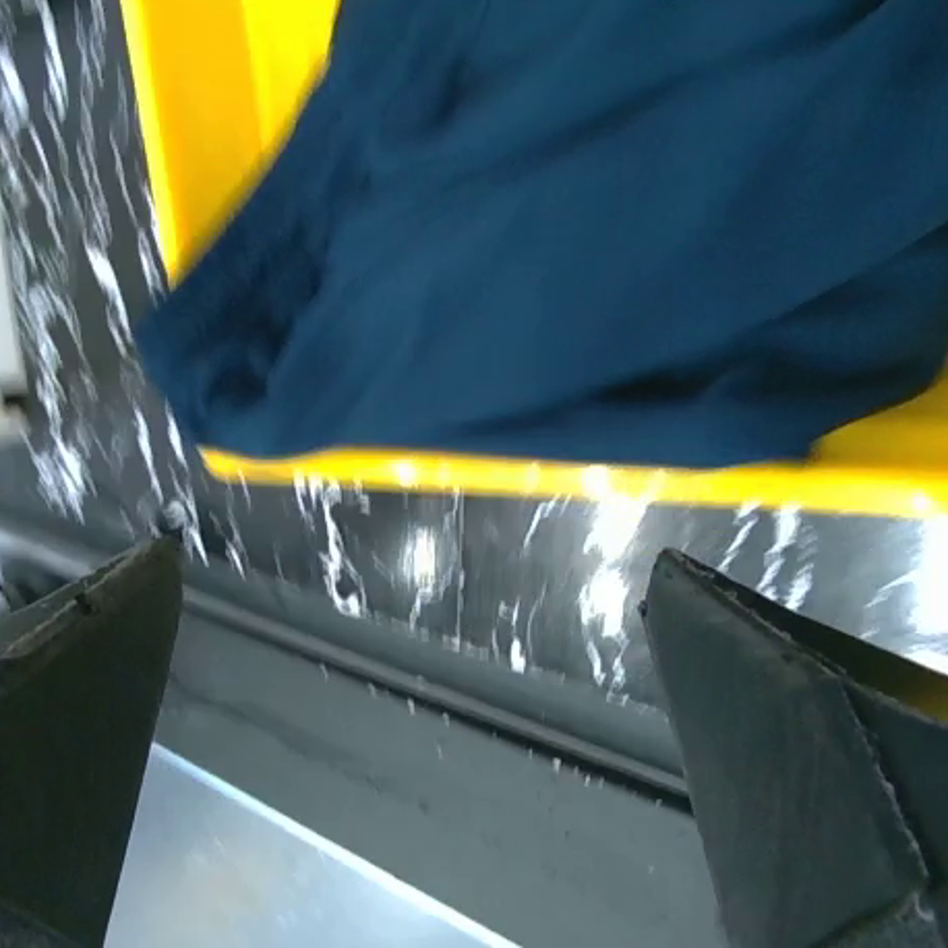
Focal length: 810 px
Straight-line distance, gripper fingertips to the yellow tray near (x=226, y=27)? My estimate: 33.0 cm.
